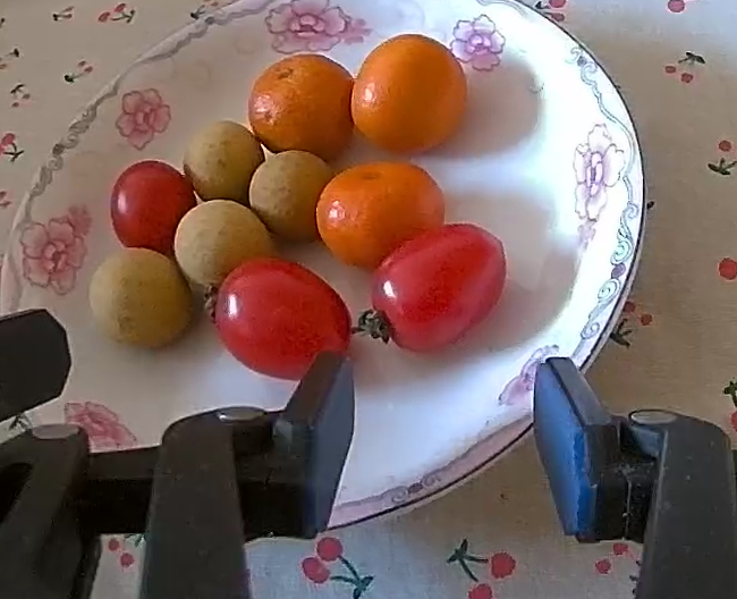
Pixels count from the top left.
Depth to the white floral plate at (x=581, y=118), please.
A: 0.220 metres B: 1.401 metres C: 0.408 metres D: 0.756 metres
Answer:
A: 0.220 metres
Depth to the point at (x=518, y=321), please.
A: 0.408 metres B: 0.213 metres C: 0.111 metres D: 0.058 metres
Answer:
B: 0.213 metres
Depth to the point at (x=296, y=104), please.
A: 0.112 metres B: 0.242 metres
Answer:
B: 0.242 metres
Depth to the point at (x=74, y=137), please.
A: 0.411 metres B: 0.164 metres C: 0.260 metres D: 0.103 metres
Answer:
C: 0.260 metres
